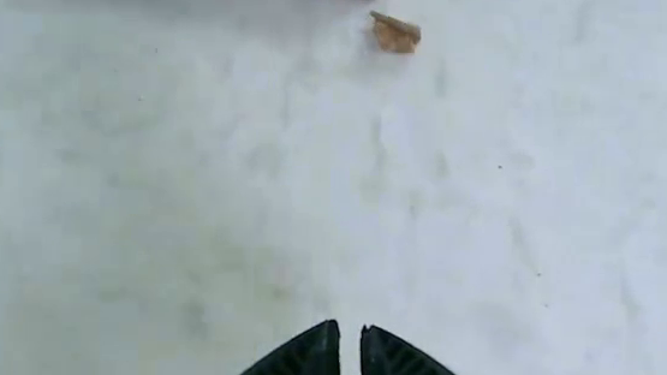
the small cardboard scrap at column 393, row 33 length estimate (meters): 0.018
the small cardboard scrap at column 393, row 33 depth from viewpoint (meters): 0.205
